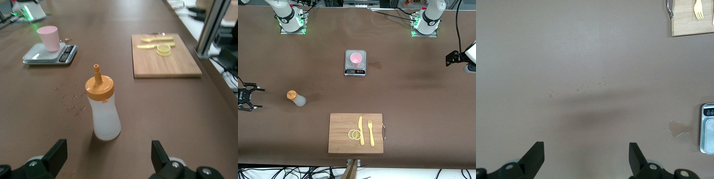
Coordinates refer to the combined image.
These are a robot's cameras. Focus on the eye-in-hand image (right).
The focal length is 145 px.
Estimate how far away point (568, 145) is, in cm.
57.8
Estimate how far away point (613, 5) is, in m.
0.476
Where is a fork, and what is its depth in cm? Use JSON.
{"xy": [698, 8], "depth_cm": 46.9}
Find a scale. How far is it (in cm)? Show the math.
Location: (707, 128)
Endpoints: (706, 103), (706, 153)
Size in pixels = 153 − 103 = 50 px
Actual size ≈ 19.5 cm
Depth = focal length × actual size / size in pixels = 145 × 19.5 / 50 = 56.5 cm
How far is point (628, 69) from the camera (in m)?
0.519
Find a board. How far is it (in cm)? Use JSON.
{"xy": [692, 22], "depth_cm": 48.0}
